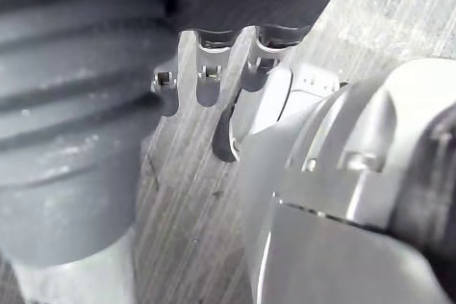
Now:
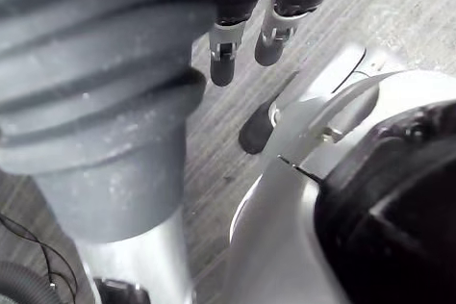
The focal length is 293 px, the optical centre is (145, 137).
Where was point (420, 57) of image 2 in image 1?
[345, 25]
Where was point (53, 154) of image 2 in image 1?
moved
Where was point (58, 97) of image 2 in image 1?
moved
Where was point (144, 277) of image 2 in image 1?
moved
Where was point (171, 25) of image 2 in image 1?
moved
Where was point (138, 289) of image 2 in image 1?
moved
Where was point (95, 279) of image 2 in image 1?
on the gripper
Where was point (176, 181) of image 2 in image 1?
on the gripper
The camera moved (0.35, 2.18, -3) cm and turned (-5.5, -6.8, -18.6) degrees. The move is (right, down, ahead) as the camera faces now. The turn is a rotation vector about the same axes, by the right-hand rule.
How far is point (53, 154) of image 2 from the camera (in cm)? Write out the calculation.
Match in image 1: it moved, so can't triangulate
Estimated depth ≈ 5.1 cm
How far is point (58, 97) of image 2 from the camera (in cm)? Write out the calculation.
Match in image 1: it moved, so can't triangulate
Estimated depth ≈ 4.7 cm
